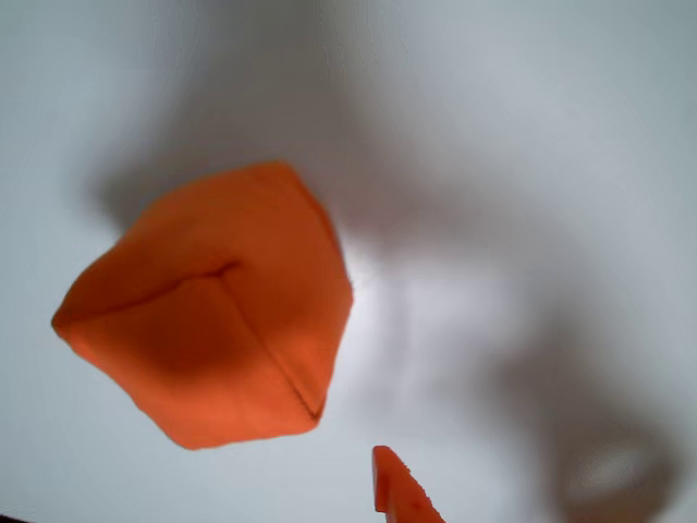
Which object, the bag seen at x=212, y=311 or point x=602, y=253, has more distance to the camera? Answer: point x=602, y=253
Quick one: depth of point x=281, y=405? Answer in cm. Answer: 11.9 cm
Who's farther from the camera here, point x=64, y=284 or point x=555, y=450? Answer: point x=555, y=450
